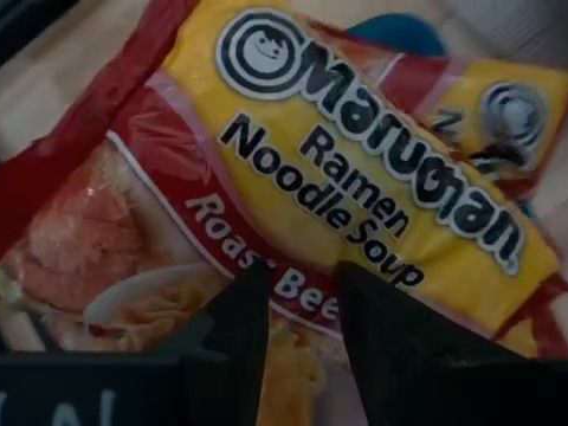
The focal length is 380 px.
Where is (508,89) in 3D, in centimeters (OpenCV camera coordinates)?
(6.5, -3.6, 11.3)

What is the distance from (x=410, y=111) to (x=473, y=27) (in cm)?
13.9

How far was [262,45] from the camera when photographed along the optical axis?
10.3 centimetres

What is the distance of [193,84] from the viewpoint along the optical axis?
104mm

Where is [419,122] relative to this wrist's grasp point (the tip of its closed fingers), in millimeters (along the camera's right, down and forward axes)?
(31, -46, 1)

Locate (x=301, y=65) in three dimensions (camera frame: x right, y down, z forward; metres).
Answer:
(0.004, -0.039, 0.102)

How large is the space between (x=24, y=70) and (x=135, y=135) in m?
0.21

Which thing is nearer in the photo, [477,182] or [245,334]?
[245,334]

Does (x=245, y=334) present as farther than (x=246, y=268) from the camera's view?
No

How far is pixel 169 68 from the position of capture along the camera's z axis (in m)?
0.10

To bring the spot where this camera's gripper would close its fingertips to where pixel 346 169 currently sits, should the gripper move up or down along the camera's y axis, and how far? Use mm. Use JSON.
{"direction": "up", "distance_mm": 32}

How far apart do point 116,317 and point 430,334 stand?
0.09m

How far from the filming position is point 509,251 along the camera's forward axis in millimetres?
100

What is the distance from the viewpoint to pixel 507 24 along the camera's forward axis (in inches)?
8.17

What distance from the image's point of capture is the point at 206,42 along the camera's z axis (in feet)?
0.34

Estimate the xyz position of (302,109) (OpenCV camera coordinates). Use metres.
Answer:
(0.005, -0.027, 0.102)

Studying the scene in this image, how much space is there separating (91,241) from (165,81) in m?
0.05

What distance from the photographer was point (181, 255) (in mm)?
108

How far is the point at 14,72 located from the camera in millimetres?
251

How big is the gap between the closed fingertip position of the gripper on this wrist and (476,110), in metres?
0.07

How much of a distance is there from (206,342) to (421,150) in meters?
0.07

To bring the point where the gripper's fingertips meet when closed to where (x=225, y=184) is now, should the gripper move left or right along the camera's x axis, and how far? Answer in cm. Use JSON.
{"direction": "left", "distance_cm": 2.4}

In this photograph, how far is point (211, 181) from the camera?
10.5cm

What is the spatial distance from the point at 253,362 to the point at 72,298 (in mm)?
67
